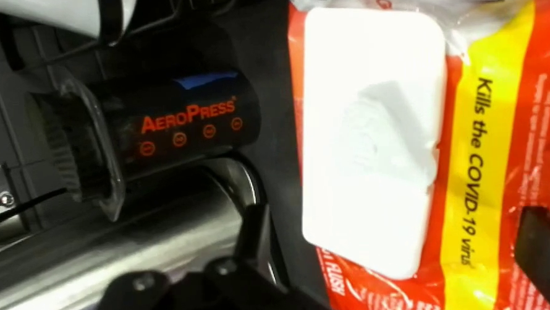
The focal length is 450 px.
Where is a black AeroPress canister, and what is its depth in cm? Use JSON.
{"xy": [180, 116], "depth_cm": 30.8}
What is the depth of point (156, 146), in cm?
29.9
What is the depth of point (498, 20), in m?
0.142
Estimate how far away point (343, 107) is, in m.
0.185
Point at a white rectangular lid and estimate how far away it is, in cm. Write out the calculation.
Location: (371, 128)
Endpoints: (368, 269), (376, 10)
Size in pixels = sqrt((376 - 368)**2 + (269 - 10)**2) = 259 px
Real size ~ 11.0 cm
Distance from the camera = focal length * real size / size in pixels = 450 * 11.0 / 259 = 19.1 cm
